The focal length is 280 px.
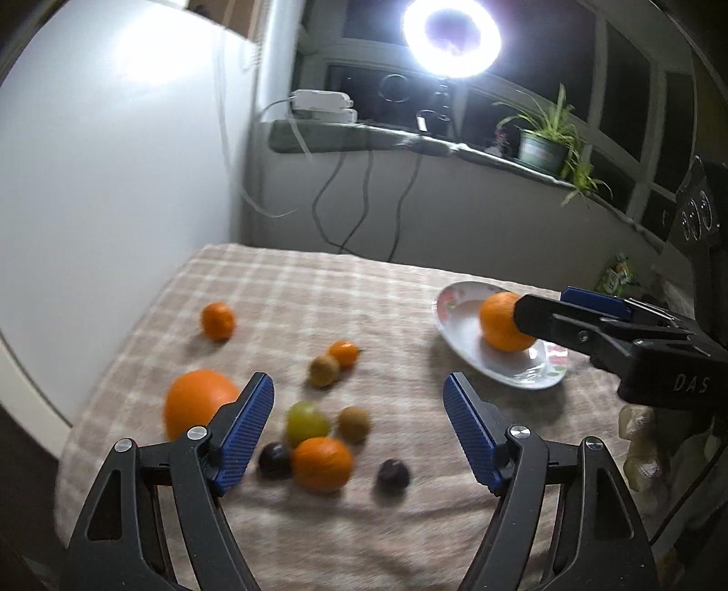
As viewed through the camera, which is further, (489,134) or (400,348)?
(489,134)

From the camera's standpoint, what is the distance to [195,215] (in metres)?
0.40

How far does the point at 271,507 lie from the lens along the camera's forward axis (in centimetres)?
14.2

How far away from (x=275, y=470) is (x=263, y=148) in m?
0.64

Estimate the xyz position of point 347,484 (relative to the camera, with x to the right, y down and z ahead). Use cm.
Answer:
(-0.8, 12.8, 16.6)

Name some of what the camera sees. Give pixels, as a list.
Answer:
- bright white ring light (451,36)
- white wall panel (113,159)

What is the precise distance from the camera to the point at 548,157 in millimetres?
574

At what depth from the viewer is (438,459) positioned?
0.614ft

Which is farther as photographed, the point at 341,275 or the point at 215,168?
the point at 215,168

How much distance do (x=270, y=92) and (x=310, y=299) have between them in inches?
23.73

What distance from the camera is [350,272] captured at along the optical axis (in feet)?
1.29

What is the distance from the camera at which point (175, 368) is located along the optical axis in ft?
0.71

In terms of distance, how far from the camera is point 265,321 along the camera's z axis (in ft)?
0.96

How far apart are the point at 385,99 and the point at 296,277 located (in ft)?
4.12

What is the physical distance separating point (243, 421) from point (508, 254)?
31.53 inches

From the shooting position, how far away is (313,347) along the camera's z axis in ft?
0.90

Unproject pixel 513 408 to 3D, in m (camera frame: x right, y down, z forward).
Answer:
(0.150, 0.103, 0.229)

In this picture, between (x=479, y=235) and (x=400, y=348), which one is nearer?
(x=400, y=348)
